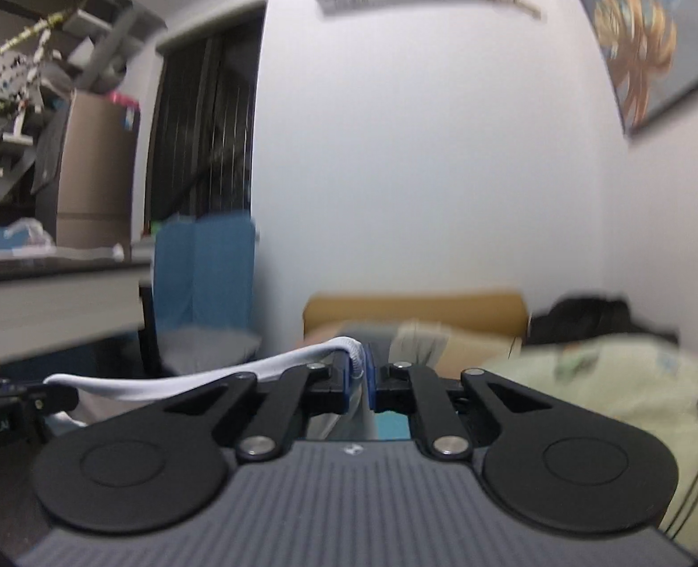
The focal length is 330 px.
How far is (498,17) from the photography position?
3.365 ft

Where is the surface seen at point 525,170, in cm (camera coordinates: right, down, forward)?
(68.5, -43.3, 109.8)

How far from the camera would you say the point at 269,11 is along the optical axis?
4.419 feet

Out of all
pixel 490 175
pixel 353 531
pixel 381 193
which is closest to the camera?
pixel 353 531

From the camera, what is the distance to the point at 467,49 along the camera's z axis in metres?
1.100

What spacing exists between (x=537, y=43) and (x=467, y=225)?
3.092ft

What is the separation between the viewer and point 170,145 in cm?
173.0

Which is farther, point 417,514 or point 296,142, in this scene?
point 296,142

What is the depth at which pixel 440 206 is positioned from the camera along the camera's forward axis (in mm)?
1217

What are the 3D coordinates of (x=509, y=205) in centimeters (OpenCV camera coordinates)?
(61.4, -29.1, 113.3)

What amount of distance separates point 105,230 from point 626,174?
2.521 meters

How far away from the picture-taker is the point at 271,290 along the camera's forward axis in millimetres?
1467

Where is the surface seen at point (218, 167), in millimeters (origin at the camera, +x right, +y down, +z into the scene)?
(-710, -623, 1622)

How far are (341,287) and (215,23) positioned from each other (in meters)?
1.836

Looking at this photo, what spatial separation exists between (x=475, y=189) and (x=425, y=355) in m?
0.695

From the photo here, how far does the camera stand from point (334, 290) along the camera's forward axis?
4.499 feet

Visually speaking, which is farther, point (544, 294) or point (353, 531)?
point (544, 294)

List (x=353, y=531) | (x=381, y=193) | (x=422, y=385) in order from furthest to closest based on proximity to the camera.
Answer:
(x=381, y=193)
(x=422, y=385)
(x=353, y=531)

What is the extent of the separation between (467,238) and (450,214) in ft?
0.371

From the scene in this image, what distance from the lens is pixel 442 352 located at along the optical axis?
849 millimetres

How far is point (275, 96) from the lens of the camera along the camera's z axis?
1383mm

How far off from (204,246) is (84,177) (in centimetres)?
96.3

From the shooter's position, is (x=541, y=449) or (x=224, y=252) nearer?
(x=541, y=449)
